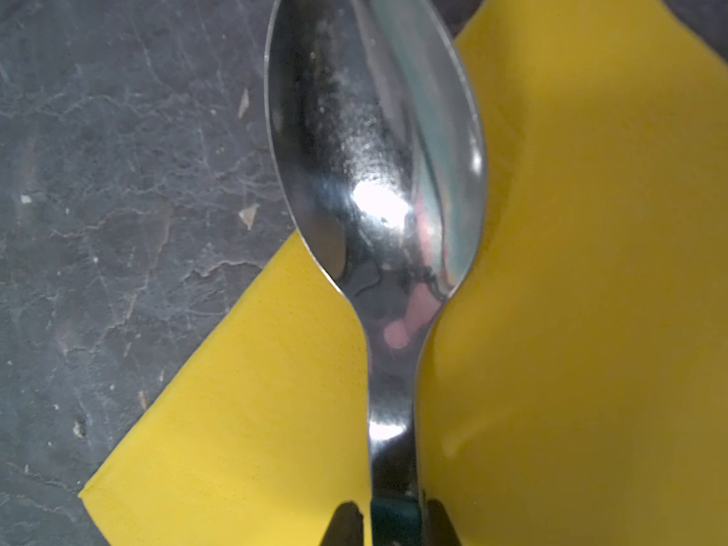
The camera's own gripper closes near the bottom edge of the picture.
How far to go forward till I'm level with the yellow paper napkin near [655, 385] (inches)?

0.2 inches.

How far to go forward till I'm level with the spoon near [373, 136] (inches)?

0.6 inches.

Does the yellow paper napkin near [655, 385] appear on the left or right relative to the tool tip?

Right.

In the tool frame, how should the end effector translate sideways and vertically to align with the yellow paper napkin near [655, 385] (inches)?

Right 2.1 inches, then up 1.3 inches.

